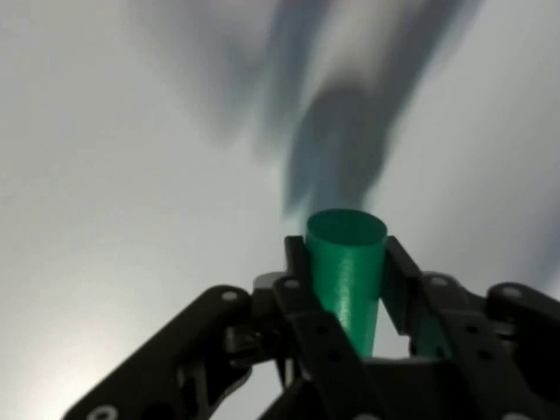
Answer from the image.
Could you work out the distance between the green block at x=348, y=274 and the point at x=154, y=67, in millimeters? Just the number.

94

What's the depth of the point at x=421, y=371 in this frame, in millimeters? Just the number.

94

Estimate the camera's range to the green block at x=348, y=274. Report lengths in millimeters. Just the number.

145

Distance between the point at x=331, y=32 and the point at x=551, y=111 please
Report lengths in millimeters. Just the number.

123

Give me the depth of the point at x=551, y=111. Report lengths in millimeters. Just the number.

208

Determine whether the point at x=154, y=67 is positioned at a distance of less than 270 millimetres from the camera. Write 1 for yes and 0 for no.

1

